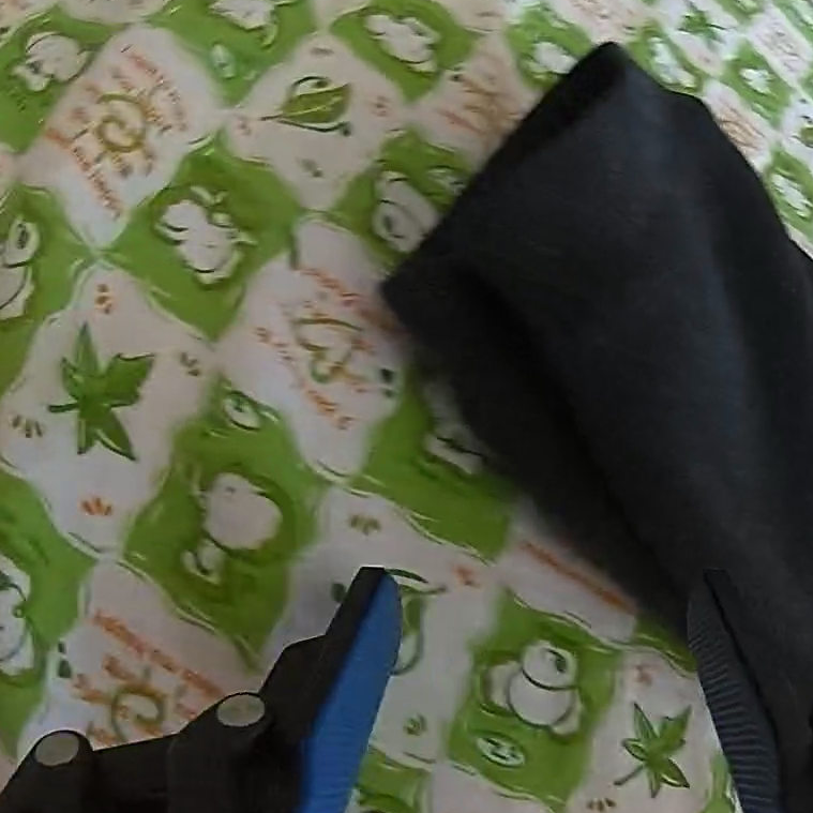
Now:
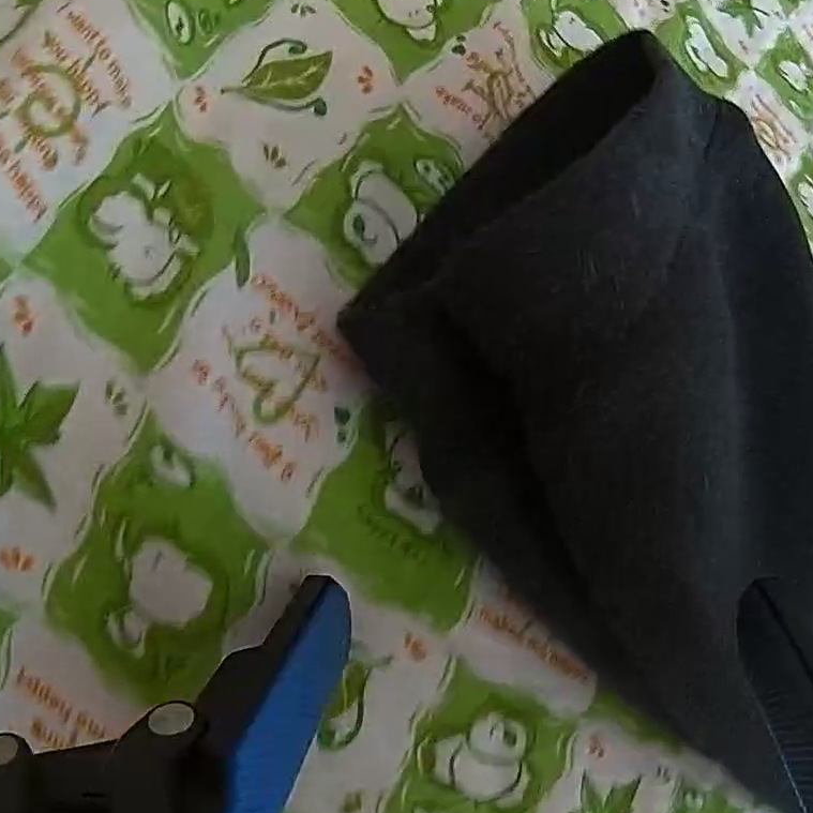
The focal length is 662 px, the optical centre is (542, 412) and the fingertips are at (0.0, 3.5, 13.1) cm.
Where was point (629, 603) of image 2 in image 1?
[662, 536]
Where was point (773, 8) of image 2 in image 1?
[729, 22]
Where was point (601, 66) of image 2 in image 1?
[576, 78]
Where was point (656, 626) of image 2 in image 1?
[689, 557]
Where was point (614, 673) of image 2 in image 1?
[654, 601]
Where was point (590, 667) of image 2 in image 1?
[631, 598]
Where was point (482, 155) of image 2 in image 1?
[487, 161]
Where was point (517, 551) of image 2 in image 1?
[555, 486]
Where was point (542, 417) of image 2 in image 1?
[559, 360]
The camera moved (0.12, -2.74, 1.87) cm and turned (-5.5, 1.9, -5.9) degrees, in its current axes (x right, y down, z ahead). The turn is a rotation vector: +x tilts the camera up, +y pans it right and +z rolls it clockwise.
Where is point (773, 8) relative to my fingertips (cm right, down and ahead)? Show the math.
Same point in image 1: (729, 22)
Lens distortion: too large to triangulate
Estimated depth ≈ 24.1 cm
Right of the camera ≈ 10.3 cm
Down from the camera ≈ -18.0 cm
Offset = (right, down, depth) − fingertips = (10.3, -18.0, 24.1) − (0.0, 3.5, 13.1) = (10.3, -21.5, 11.0) cm
If I closed now, would that point be between the fingertips? no
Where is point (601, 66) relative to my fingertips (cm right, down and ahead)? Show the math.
Same point in image 1: (576, 78)
Lens distortion: large, but it mostly cancels out here
With the camera's turn undone = (576, 78) rotated by (5.5, -1.9, 5.9) degrees = (595, -1)
Shift in y = -1 − 66 = -67 px
Pixels from centre = -1 − 412 = -413 px
Depth = (focal length × move down − pixels from centre × move ahead) ÷ shift = (662 × (-2.74) − (-413) × 1.87) ÷ (-67) = (-1813.88 − (-772.31)) ÷ (-67) = -1041.57 ÷ (-67) = 15.5 cm
Right of the camera ≈ 1.5 cm
Down from the camera ≈ -9.0 cm
Offset = (right, down, depth) − fingertips = (1.5, -9.0, 15.5) − (0.0, 3.5, 13.1) = (1.5, -12.5, 2.4) cm
If I closed now, would that point be between the fingertips? no
